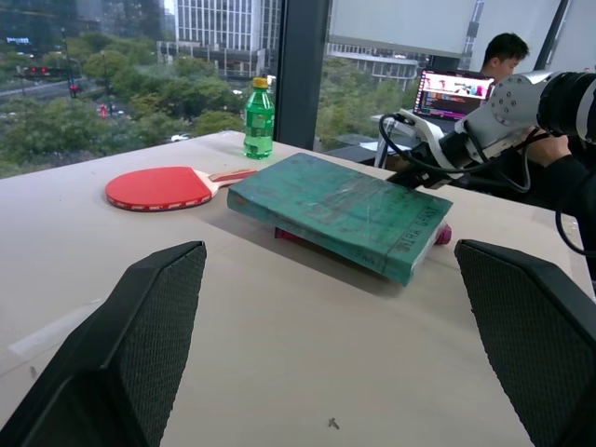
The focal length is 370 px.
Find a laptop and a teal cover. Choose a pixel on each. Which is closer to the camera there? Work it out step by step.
Laptop: at (450, 93), depth: about 135.7 cm
Teal cover: at (382, 223), depth: about 38.7 cm
Depths: 38.7 < 135.7
Closer: teal cover
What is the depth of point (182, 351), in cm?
8.3
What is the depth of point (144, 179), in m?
0.532
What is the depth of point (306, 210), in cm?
39.4
